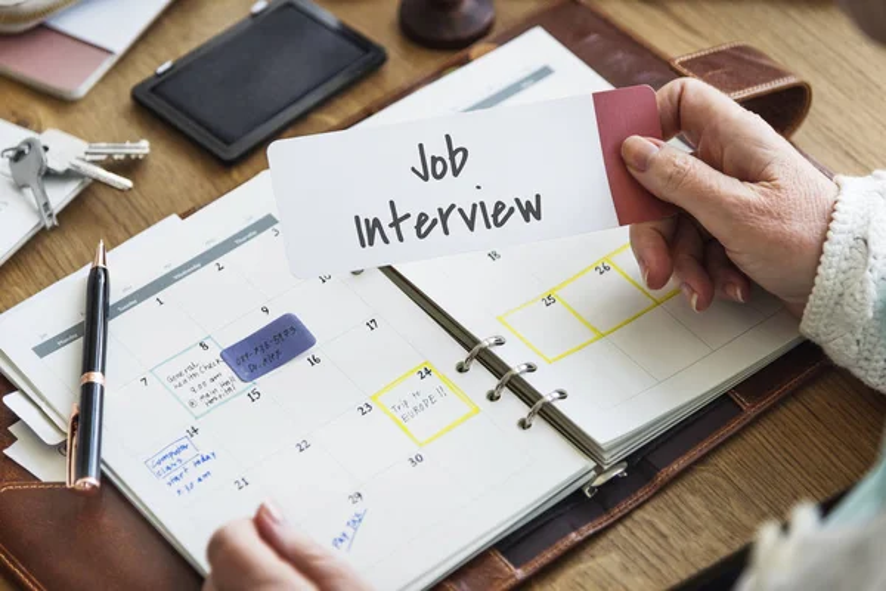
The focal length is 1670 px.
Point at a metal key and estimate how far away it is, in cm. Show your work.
Location: (74, 161)
Opposite edges: (40, 138), (127, 189)
Apparent size = √((127 - 40)² + (189 - 138)²) = 101 px
Physical size ≈ 5.3 cm
Depth = focal length · physical size / apparent size = 1670 · 5.3 / 101 = 87.6 cm
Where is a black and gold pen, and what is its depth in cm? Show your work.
Location: (92, 383)
Opposite edges: (83, 489), (101, 244)
Apparent size = √((101 - 83)² + (489 - 244)²) = 246 px
Physical size ≈ 10.9 cm
Depth = focal length · physical size / apparent size = 1670 · 10.9 / 246 = 74.0 cm
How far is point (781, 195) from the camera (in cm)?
76.5
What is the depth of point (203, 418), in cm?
74.7
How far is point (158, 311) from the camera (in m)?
0.787
